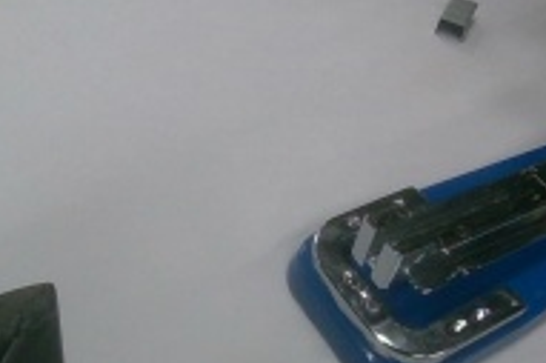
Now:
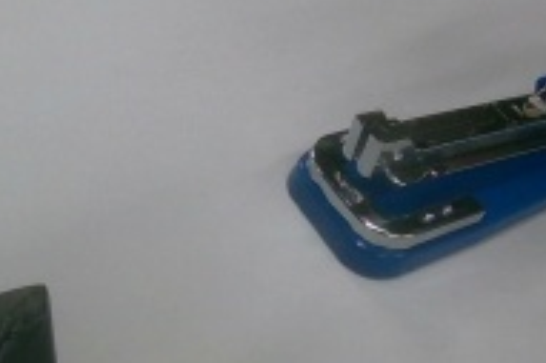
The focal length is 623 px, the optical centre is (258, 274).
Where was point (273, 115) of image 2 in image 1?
[269, 184]
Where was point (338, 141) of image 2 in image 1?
[347, 232]
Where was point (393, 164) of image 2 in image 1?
[414, 268]
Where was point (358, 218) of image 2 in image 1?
[372, 332]
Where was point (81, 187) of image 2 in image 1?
hidden
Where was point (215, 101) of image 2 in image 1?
[201, 171]
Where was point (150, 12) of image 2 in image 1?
[123, 59]
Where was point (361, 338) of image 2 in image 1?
out of view
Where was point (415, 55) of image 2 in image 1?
[431, 87]
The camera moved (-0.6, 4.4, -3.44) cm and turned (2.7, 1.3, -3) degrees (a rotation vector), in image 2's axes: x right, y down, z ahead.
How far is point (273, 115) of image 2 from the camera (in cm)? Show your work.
Same point in image 1: (269, 184)
Lens distortion: small
Corrected for the turn = (269, 184) rotated by (-2.7, -1.3, 3) degrees = (259, 214)
Shift in y = 214 - 115 = 99 px
Pixels from centre = 214 - 274 = -60 px
Depth = (focal length × move down - pixels from centre × move ahead) / shift = (623 × 4.4 - (-60) × (-3.44)) / 99 = (2741.2 - 206.4) / 99 = 2534.8 / 99 = 25.6 cm
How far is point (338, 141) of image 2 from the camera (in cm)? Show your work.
Same point in image 1: (347, 232)
Lens distortion: small
Corrected for the turn = (347, 232) rotated by (-2.7, -1.3, 3) degrees = (334, 266)
Shift in y = 266 - 141 = 125 px
Pixels from centre = 266 - 274 = -8 px
Depth = (focal length × move down - pixels from centre × move ahead) / shift = (623 × 4.4 - (-8) × (-3.44)) / 125 = (2741.2 - 27.52) / 125 = 2713.68 / 125 = 21.7 cm
